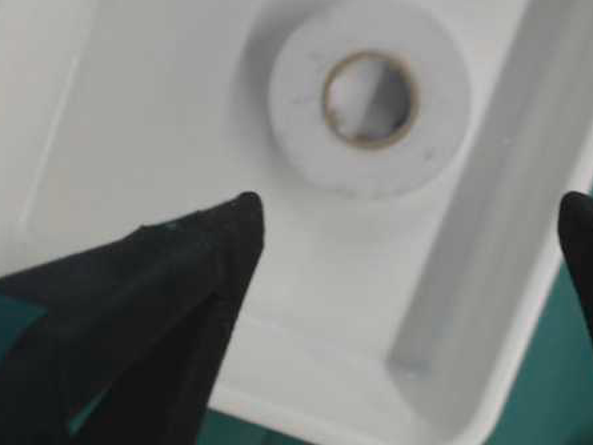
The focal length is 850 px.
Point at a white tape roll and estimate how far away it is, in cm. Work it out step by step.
Position in the image: (371, 85)
Endpoints: (268, 97), (469, 97)
Size in the image = 469 - 268 = 201 px
True size ≈ 7.5 cm
Distance from the camera = focal length × true size / size in the image = 850 × 7.5 / 201 = 31.7 cm
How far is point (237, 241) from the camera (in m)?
0.152
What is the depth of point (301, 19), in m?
0.332
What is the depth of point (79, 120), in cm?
33.2
